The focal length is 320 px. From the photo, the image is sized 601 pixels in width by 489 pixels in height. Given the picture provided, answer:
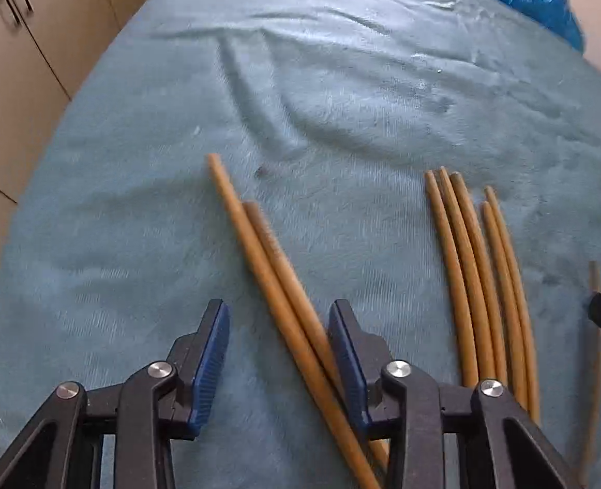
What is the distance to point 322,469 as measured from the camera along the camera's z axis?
0.11 meters

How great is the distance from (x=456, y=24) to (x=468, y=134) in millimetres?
149

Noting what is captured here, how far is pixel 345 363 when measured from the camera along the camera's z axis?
90 mm

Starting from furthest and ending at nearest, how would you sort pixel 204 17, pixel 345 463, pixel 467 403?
pixel 204 17 → pixel 345 463 → pixel 467 403

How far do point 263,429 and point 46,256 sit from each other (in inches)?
5.08

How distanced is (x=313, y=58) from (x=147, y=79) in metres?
0.11

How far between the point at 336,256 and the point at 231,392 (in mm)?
73

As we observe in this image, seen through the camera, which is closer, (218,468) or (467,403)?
(467,403)

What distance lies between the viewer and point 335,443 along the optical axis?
0.374 ft

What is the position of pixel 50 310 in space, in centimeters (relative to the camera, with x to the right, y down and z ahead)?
(-11.5, 3.3, 11.3)

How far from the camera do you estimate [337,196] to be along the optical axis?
14.8 centimetres

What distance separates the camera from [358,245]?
0.14m

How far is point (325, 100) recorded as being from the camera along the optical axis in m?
0.17

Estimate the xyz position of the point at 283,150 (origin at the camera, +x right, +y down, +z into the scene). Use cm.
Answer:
(-0.8, -4.6, 15.2)

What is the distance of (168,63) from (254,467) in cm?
22.3

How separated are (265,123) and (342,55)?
80 millimetres

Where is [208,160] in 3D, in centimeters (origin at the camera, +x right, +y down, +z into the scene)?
(-4.4, -4.0, 14.6)

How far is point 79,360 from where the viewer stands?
0.11m

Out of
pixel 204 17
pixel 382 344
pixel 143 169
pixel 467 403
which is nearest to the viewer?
pixel 467 403

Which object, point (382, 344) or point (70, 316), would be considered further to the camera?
point (70, 316)

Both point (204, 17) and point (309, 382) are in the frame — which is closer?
point (309, 382)

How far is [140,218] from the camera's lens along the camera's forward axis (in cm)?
13.3

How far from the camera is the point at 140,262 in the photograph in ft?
0.42
